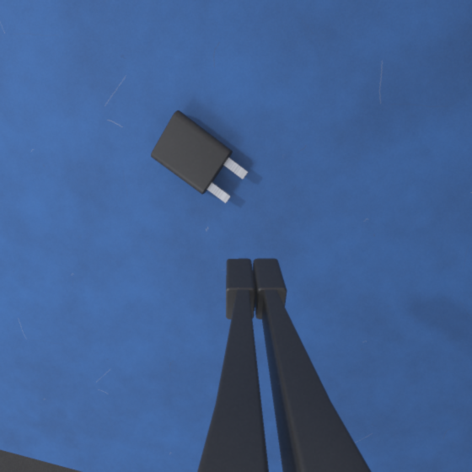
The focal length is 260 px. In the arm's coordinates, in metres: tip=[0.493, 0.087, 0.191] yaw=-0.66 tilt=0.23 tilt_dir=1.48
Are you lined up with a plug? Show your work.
Plug: at (195, 155)
Spot straight below the gripper: (257, 225)
Error right in the picture: about -0.045 m
Error up in the picture: about 0.053 m
Picture right, in the arm's axes = (cos(yaw), sin(yaw)) = (cos(-0.66), sin(-0.66)) = (0.790, -0.613)
Picture up, in the arm's axes = (-sin(yaw), cos(yaw)) = (0.613, 0.790)
Move = error right * picture right + error up * picture up = -0.045 * (0.790, -0.613) + 0.053 * (0.613, 0.790) = (-0.003, 0.069) m
New position = tip + move = (0.493, 0.087) + (-0.003, 0.069) = (0.490, 0.156) m
Length of the move = sqrt((-0.003)^2 + 0.069^2) = 0.069 m
Lined up (within 0.02 m)? 0.069 >= 0.02, so no
